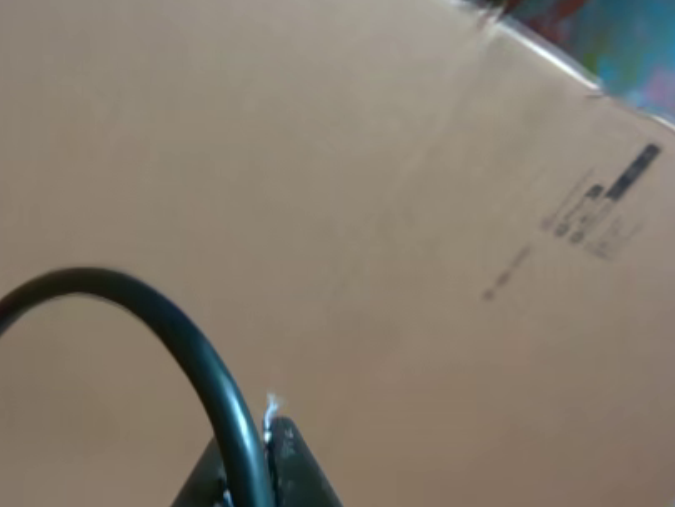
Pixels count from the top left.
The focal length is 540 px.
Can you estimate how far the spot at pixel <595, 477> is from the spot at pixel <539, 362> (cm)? 34 centimetres
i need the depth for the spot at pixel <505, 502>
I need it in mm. 914 millimetres
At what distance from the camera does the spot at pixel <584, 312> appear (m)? 0.71 metres
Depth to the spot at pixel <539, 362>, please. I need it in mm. 742 millimetres
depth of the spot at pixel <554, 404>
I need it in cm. 80 centimetres
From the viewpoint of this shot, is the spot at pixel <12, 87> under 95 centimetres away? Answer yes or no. yes
